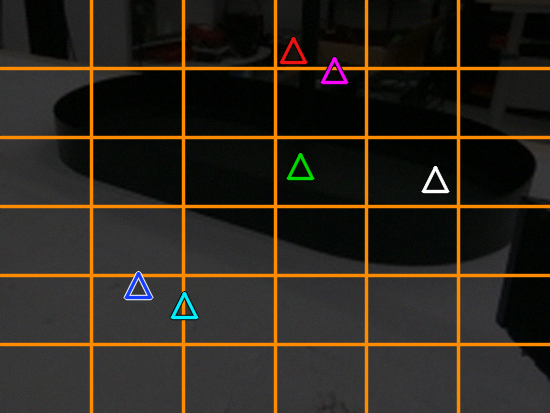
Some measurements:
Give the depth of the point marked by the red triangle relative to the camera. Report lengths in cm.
281.3

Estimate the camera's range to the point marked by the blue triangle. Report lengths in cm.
23.3

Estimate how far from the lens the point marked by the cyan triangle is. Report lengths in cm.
22.2

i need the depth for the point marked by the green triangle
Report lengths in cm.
35.6

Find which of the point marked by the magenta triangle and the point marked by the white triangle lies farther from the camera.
point marked by the magenta triangle

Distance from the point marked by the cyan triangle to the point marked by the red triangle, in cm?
271.7

